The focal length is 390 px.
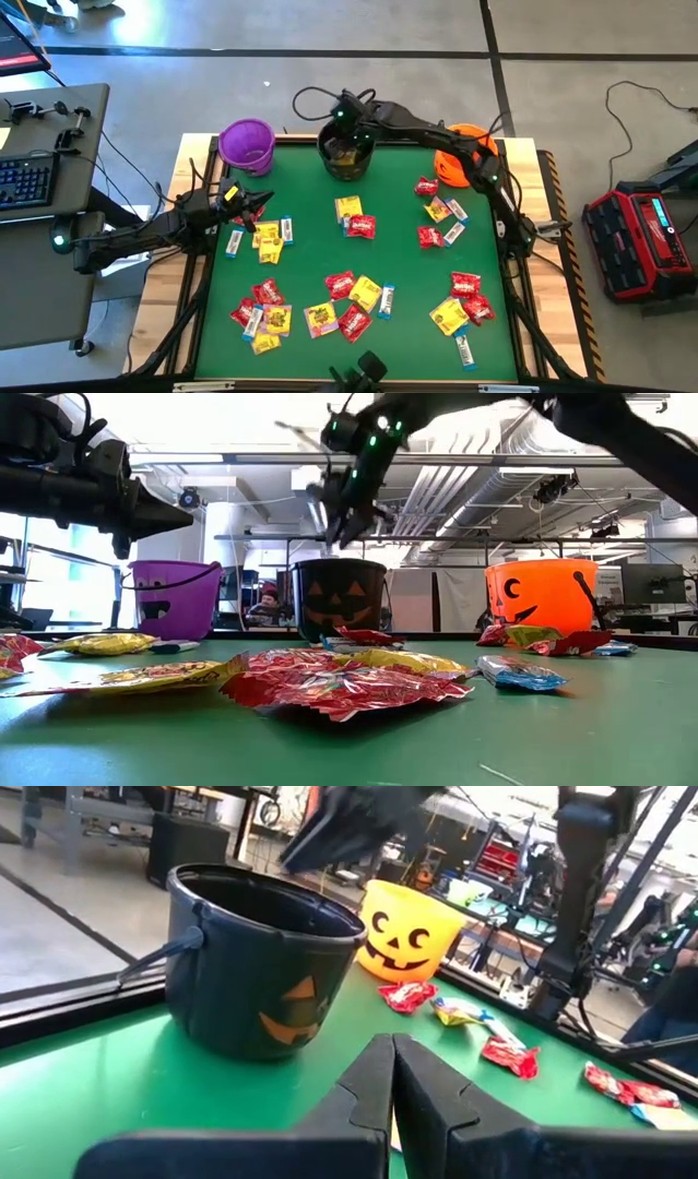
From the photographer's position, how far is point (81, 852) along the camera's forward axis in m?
3.481

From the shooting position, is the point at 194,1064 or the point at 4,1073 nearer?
the point at 4,1073

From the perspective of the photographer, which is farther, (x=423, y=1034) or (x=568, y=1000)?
(x=568, y=1000)

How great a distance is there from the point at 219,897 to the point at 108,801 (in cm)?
347.9

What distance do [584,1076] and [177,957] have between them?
1.883ft

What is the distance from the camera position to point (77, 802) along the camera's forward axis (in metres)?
2.880

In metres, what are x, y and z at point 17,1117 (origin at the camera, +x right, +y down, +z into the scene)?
(-0.198, 0.080, 0.235)

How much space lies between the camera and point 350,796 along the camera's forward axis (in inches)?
10.84

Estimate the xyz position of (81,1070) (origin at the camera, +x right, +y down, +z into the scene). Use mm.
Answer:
(-191, 63, 281)

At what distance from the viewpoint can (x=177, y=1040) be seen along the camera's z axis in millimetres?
342

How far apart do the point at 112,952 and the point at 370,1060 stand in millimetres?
2472

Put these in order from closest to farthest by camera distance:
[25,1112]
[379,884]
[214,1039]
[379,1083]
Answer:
[379,1083], [25,1112], [214,1039], [379,884]

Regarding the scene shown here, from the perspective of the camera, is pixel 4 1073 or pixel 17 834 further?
pixel 17 834

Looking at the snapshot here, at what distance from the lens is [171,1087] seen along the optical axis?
11.61 inches

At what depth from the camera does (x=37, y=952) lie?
6.383 feet

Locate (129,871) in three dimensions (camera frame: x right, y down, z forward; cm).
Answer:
(-193.1, -97.1, 345.7)

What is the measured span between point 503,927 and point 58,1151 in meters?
1.790

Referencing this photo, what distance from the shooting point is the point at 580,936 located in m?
0.588

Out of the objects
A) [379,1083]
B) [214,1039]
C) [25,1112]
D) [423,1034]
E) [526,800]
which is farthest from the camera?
[526,800]

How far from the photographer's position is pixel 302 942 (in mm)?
276

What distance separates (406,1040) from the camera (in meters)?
0.101

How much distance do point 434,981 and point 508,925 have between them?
1192mm

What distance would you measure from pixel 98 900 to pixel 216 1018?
2.952 m
